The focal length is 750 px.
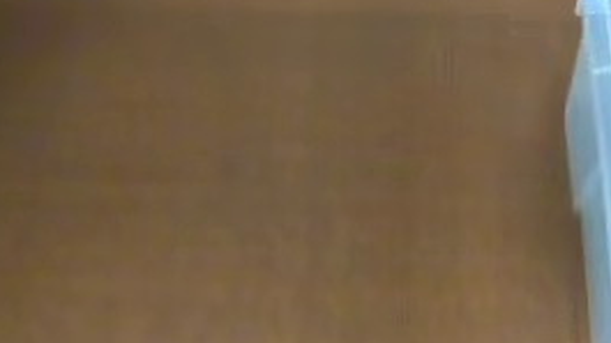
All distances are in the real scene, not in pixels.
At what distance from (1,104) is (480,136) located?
27.9cm

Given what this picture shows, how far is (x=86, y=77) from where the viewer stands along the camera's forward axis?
18.10 inches

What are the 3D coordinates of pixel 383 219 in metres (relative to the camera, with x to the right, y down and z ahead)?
(0.044, 0.027, 0.408)

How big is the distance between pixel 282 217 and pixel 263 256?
0.024 metres

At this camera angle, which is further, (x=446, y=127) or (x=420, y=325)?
(x=446, y=127)

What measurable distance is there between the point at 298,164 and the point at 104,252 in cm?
11.6

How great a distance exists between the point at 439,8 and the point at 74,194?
0.235 m

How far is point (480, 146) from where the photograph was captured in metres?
0.413

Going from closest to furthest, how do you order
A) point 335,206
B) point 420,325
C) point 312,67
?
point 420,325 → point 335,206 → point 312,67

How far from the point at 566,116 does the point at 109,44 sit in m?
0.271

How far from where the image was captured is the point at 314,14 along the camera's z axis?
0.452 metres

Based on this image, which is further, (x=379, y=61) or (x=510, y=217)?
(x=379, y=61)

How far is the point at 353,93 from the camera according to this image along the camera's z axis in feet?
1.421

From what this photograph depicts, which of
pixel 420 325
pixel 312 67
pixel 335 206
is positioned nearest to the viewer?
pixel 420 325

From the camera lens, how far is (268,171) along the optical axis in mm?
426

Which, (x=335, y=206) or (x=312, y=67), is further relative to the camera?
(x=312, y=67)

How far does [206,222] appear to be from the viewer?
1.383ft

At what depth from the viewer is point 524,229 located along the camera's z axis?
0.395 metres

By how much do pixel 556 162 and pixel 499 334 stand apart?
101 mm

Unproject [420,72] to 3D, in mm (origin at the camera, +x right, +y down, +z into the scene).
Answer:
(67, -57, 432)

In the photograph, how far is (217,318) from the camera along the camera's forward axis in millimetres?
404

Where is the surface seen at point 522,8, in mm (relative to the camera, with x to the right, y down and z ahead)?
(129, -97, 435)

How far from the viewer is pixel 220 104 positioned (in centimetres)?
44.3
